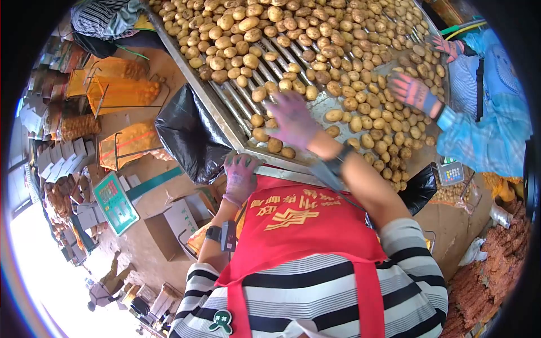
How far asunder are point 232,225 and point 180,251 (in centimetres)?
100.4

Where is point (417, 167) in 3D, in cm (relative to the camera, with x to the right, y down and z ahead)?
(55.3, -4.6, 49.2)

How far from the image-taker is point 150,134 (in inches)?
38.89

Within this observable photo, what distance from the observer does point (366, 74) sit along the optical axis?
0.403 meters

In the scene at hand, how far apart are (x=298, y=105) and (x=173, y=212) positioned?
3.704 ft

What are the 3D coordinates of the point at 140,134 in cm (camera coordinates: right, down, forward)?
(-90.9, -30.4, 90.6)

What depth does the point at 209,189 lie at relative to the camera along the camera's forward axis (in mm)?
1315

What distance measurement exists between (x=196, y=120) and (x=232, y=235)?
58.4cm

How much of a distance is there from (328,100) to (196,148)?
59.1 cm

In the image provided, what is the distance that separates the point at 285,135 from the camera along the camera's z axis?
0.388 m

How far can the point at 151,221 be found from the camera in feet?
3.148

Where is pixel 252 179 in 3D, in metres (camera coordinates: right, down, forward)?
(-0.055, 0.000, 0.462)

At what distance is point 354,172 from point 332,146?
7.3 centimetres

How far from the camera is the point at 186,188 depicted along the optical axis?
142.8 centimetres

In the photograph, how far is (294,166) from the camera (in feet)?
1.606

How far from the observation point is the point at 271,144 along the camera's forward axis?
0.510 m

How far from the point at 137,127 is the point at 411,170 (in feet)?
4.906

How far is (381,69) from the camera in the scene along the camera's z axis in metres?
0.405
